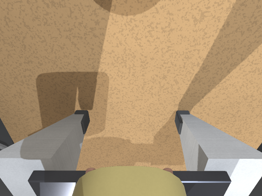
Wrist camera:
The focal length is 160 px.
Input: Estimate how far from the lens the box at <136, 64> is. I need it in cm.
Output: 11.2 cm
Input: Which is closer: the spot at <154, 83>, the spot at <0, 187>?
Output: the spot at <154, 83>
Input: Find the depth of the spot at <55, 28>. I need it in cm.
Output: 10.1 cm
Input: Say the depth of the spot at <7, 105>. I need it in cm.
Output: 13.9 cm
